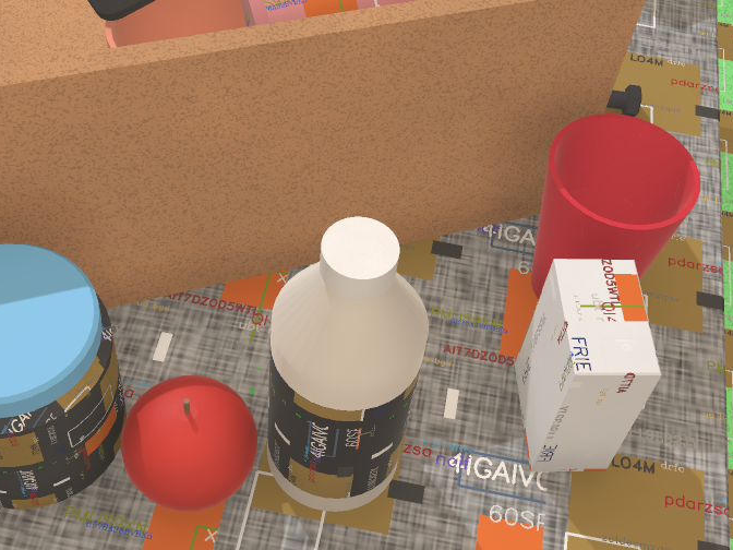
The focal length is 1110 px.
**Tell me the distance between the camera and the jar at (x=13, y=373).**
Roughly 45.2 centimetres.

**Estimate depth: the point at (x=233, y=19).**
It's about 61.8 centimetres away.

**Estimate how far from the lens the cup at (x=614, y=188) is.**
It's roughly 60.5 centimetres from the lens.

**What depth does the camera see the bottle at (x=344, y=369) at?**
The camera is 43.8 centimetres from the bottle at (x=344, y=369).

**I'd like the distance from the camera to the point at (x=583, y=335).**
49.2 centimetres from the camera.

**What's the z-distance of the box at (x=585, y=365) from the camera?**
Approximately 48.3 centimetres.

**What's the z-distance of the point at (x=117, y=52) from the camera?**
Estimated at 46.7 centimetres.

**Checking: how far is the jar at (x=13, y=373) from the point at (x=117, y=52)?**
Roughly 14.0 centimetres.

